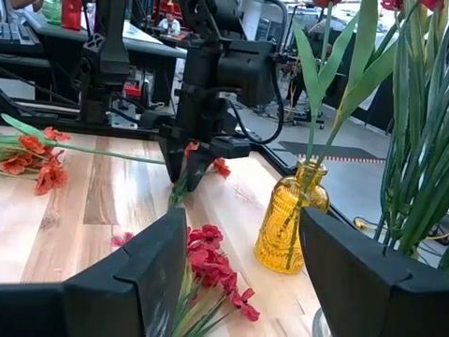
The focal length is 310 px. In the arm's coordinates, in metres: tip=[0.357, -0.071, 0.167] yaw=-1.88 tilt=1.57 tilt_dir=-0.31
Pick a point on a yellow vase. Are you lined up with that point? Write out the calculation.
Yellow vase: at (279, 253)
Going straight down, the gripper lands: below the image
Offset right in the image ≈ 0.090 m
Offset up in the image ≈ 0.197 m
Image right, in the arm's axes = (cos(yaw), sin(yaw)) = (cos(-1.88), sin(-1.88)) = (-0.304, -0.953)
Image up, in the arm's axes = (-sin(yaw), cos(yaw)) = (0.953, -0.304)
Move = offset right * image right + offset up * image up = 0.090 * (-0.304, -0.953) + 0.197 * (0.953, -0.304) = (0.160, -0.146) m
Goal = tip + move = (0.357, -0.071) + (0.160, -0.146) = (0.517, -0.217) m
Length of the move = sqrt(0.160^2 + (-0.146)^2) = 0.217 m
Lined up (within 0.02 m)? 0.217 >= 0.02, so no
